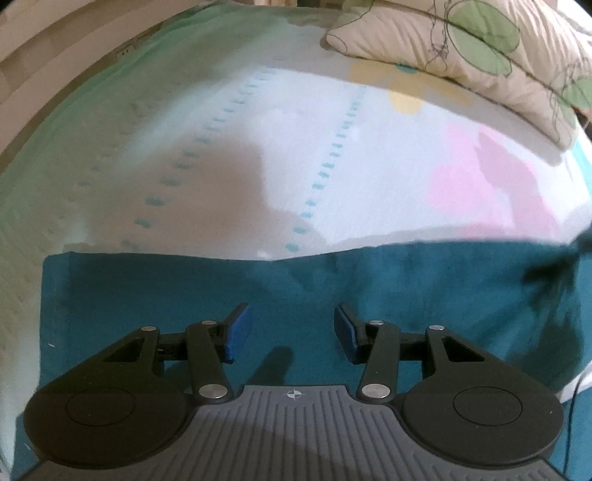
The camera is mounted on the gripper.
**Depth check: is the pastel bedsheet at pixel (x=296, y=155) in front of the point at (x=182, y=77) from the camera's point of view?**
Yes

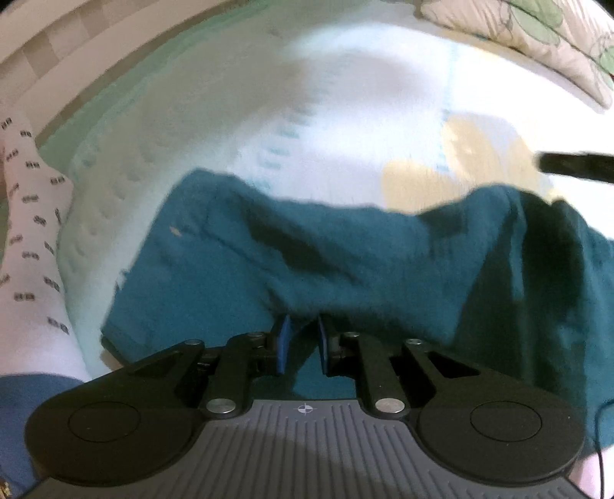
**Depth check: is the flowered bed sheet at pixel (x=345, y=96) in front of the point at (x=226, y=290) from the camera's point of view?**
No

